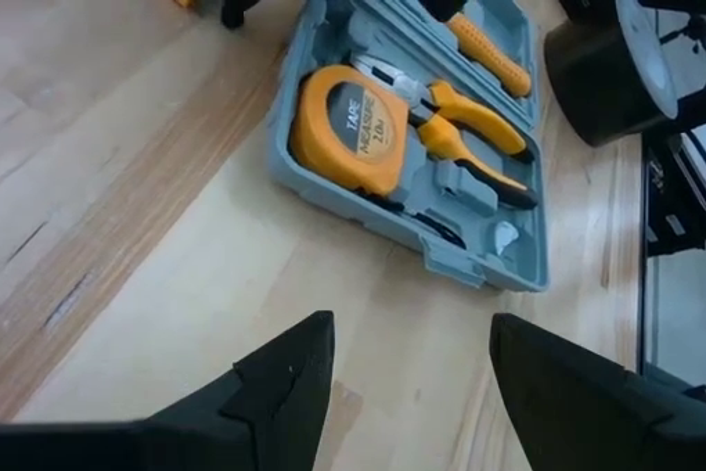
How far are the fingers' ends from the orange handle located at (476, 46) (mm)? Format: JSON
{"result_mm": 275}
